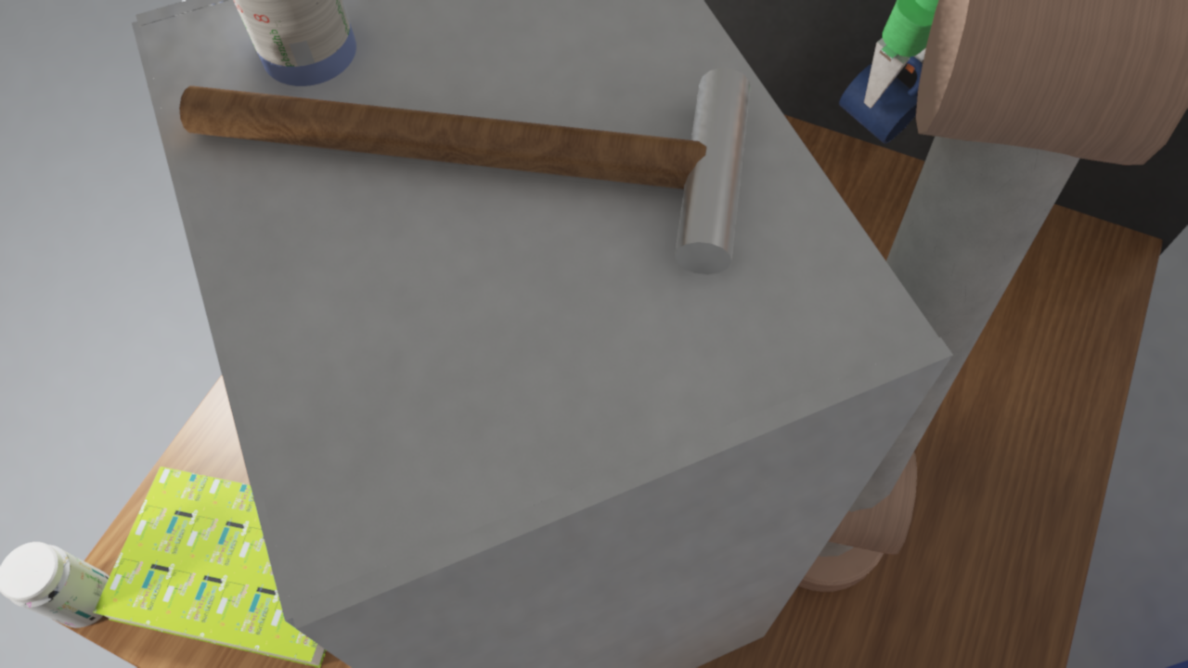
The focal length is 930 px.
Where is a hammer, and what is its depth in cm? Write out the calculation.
Location: (522, 147)
Opposite edges: (180, 113), (740, 174)
Size in the image = sqrt((740 - 180)^2 + (174 - 113)^2) = 563 px
Physical size ≈ 28.8 cm
Distance from the camera = focal length * physical size / size in the image = 930 * 28.8 / 563 = 47.6 cm
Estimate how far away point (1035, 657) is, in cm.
96.8
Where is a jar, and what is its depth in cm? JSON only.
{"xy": [53, 584], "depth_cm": 91.4}
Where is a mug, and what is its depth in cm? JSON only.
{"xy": [884, 106], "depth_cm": 112.7}
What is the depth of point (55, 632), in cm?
168.8
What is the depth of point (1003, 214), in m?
0.556
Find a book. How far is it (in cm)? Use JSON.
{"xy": [202, 571], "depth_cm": 99.7}
